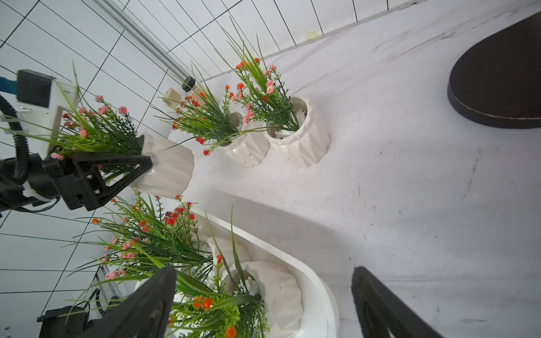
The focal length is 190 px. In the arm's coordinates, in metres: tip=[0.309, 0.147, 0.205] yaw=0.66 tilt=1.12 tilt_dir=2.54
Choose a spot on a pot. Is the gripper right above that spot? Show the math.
Pot: pixel (303, 148)
Going straight down, the gripper lands at: (349, 289)
Error right in the picture ≈ -0.016 m
Error up in the picture ≈ 0.170 m
Picture right, in the arm's axes = (cos(yaw), sin(yaw)) = (cos(0.66), sin(0.66)) = (0.790, 0.613)
Picture up, in the arm's axes = (-sin(yaw), cos(yaw)) = (-0.613, 0.790)
Move = error right × picture right + error up × picture up = -0.016 × (0.790, 0.613) + 0.170 × (-0.613, 0.790) = (-0.117, 0.124) m
Target = tip + move = (0.309, 0.147) + (-0.117, 0.124) = (0.192, 0.271) m
Length of the move = √((-0.117)² + 0.124²) = 0.170 m
Lined up (within 0.02 m)? 0.170 ≥ 0.02, so no
